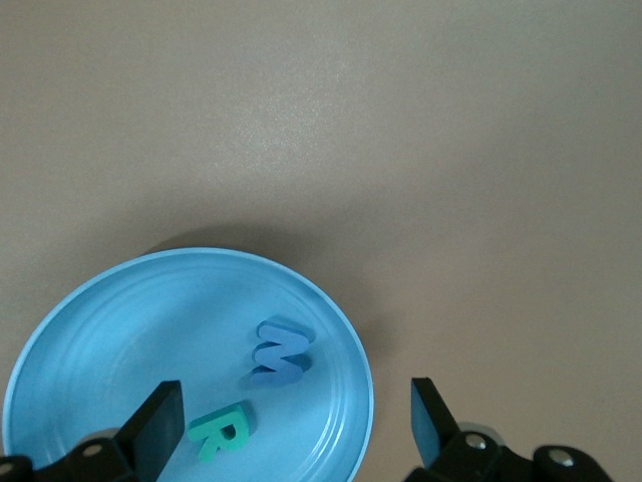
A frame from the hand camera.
**Question:** Please estimate how far the blue plate seen at column 90, row 331 lies ahead of the gripper tips along its pointing axis.
**Answer:** 2.1 in

**Question:** Test item: indicate whether the blue plate seen at column 90, row 331 is located left or right of the gripper.
**Answer:** Left

